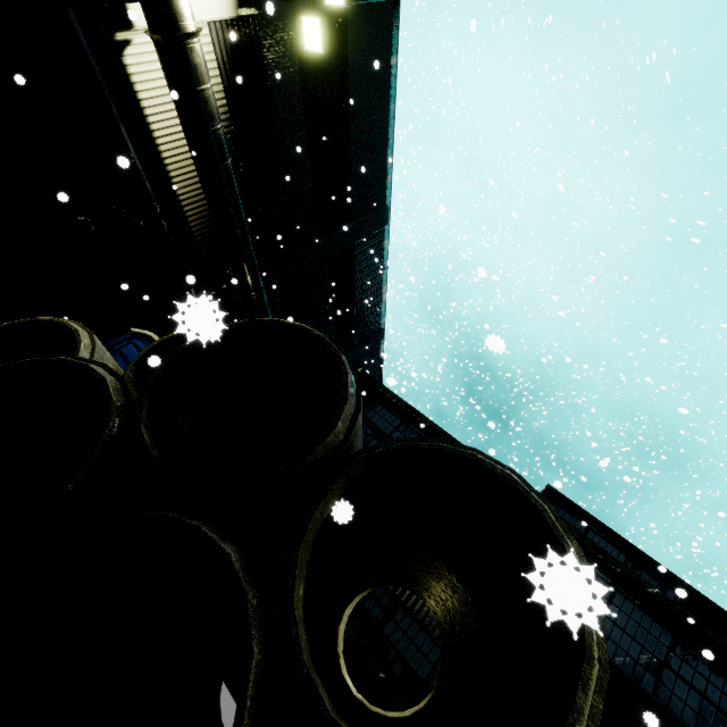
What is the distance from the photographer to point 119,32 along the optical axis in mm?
8039

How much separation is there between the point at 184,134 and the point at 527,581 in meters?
11.4

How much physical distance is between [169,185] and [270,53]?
15.7 ft

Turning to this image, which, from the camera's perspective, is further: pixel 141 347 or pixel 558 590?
pixel 141 347

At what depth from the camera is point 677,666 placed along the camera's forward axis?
25.0 ft

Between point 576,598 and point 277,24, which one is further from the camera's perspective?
point 277,24

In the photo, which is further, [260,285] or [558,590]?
[260,285]

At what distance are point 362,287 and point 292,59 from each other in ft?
34.1

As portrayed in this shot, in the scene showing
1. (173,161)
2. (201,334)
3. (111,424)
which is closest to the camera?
(201,334)

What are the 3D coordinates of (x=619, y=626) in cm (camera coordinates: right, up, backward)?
(568, -583, -806)

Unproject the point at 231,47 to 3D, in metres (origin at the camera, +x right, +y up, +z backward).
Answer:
(-3.52, 8.42, -9.67)

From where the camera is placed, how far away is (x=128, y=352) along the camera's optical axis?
8.23m

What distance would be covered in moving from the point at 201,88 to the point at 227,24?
8.36ft

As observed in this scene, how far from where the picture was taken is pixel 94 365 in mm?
3611

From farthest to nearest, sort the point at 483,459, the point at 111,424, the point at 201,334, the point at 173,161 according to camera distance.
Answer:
the point at 173,161 > the point at 111,424 > the point at 483,459 > the point at 201,334

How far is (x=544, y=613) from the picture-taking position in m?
2.66

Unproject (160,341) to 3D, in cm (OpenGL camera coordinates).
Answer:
(-327, 36, -587)

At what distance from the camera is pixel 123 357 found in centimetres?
818

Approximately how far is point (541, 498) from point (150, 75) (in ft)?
39.2

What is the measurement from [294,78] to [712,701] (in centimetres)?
1850

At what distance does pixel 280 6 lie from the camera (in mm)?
9797

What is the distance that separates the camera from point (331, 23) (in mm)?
11320

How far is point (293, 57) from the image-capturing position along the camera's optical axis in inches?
431
